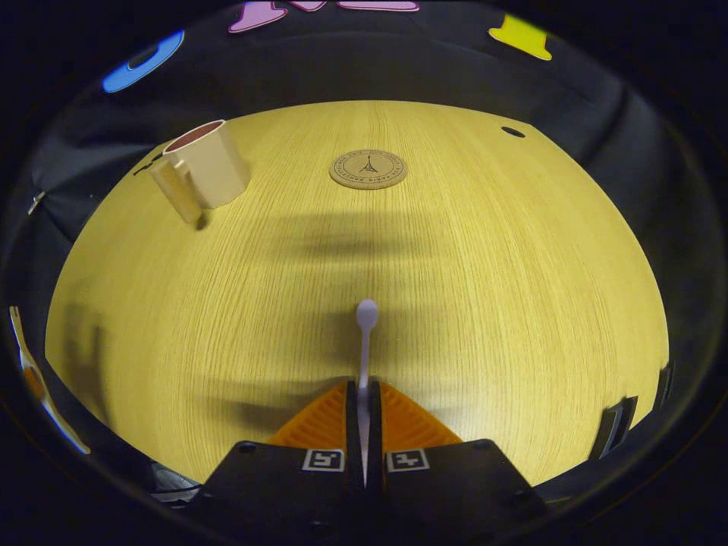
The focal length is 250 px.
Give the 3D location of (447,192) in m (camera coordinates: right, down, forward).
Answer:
(0.092, -0.101, 0.245)

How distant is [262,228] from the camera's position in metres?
0.226

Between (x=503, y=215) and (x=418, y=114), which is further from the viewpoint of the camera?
(x=418, y=114)

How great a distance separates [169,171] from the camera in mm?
150

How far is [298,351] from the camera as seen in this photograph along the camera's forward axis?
0.527 feet

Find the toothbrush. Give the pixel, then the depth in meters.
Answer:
[366,314], 0.174 meters

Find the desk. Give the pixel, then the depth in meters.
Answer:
[512, 265], 0.193 meters

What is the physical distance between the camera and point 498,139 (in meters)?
0.330

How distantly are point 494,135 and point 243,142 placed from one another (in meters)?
0.461

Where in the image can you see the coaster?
(368, 168)

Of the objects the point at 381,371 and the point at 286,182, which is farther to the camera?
the point at 286,182

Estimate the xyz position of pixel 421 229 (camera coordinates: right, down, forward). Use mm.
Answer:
(53, -46, 217)

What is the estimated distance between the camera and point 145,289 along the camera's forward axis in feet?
0.641

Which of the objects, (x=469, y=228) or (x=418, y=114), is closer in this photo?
(x=469, y=228)

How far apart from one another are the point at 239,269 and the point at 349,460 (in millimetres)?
192

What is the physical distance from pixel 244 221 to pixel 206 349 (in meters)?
0.152

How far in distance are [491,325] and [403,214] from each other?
0.139 meters

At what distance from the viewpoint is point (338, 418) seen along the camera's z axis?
9.7 centimetres

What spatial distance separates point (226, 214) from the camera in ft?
0.787

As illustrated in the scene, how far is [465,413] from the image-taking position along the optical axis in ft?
0.433
